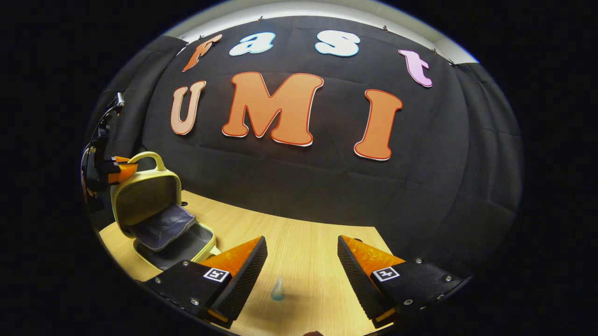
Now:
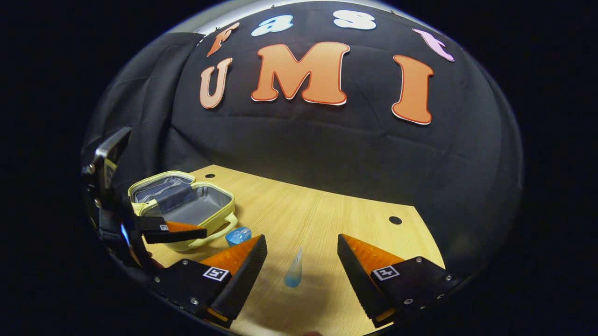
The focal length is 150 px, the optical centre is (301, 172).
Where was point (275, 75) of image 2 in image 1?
[246, 109]
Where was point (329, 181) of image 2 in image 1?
[295, 210]
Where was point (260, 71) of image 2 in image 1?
[233, 102]
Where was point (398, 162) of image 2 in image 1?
[358, 193]
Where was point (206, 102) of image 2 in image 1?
[177, 127]
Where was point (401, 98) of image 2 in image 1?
[364, 137]
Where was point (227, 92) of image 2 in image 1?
[198, 119]
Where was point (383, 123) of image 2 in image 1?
[345, 161]
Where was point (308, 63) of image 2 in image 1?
[279, 99]
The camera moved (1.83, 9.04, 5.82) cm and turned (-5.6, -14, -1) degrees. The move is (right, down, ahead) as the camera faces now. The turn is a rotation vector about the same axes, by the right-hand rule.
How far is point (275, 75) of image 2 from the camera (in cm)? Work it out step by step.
In image 1: (246, 109)
Lens distortion: too large to triangulate
Estimated depth: about 44.8 cm
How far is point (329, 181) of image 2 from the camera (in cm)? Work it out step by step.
In image 1: (295, 210)
Lens distortion: too large to triangulate
Estimated depth: about 60.0 cm
